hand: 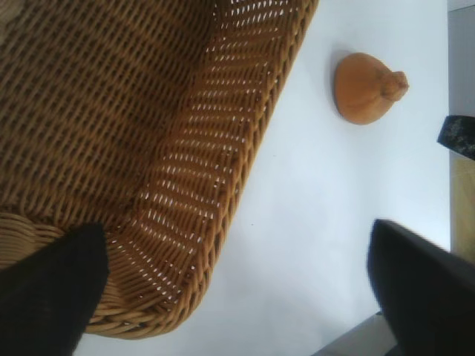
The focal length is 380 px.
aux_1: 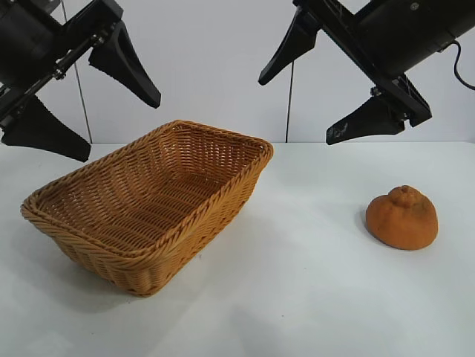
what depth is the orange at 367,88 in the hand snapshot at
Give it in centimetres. 43.4
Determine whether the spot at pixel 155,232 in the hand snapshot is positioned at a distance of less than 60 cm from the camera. Yes
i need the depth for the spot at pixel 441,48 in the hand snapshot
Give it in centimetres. 61.5
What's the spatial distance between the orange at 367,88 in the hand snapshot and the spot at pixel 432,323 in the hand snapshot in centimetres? 37.9
